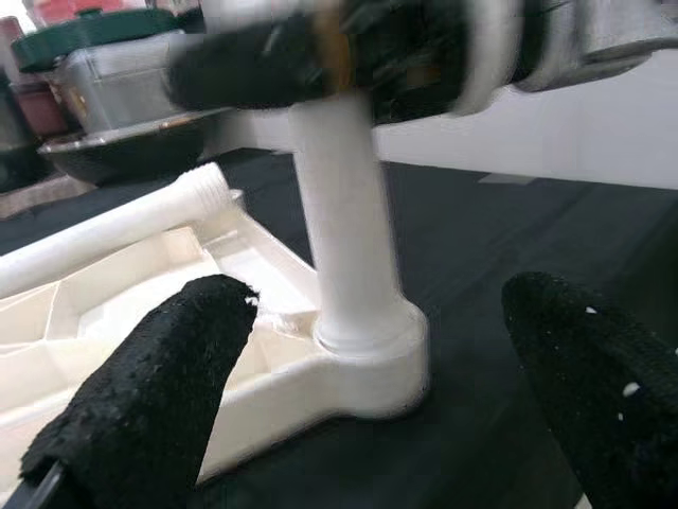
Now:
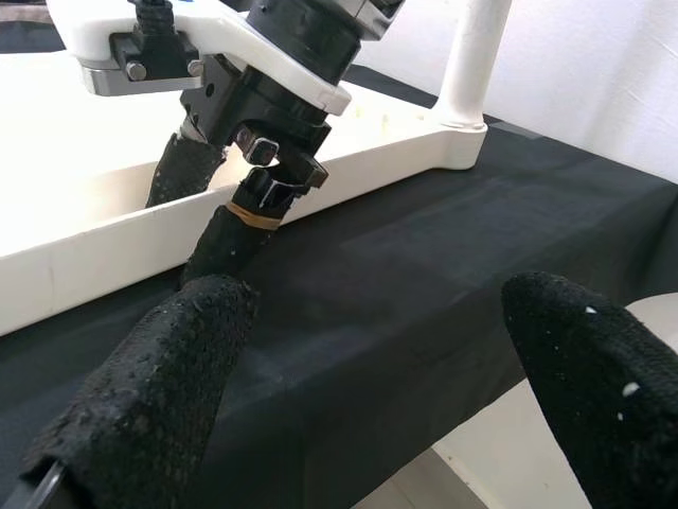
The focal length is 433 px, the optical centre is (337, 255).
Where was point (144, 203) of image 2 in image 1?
hidden
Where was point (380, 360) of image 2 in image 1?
out of view
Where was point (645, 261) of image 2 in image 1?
out of view
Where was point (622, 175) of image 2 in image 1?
[630, 199]
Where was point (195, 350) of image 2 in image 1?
on the gripper
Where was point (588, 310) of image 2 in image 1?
on the gripper
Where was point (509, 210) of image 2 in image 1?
hidden
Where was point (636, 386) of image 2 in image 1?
on the gripper
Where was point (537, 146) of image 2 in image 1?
[533, 192]
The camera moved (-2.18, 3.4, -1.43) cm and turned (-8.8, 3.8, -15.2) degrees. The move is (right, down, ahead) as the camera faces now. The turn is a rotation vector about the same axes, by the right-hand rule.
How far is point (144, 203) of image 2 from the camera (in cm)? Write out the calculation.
Same point in image 1: hidden, so can't triangulate
Estimated depth ~ 23.5 cm
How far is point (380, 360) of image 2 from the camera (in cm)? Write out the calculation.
Same point in image 1: out of view, so can't triangulate
Estimated depth ~ 18.9 cm
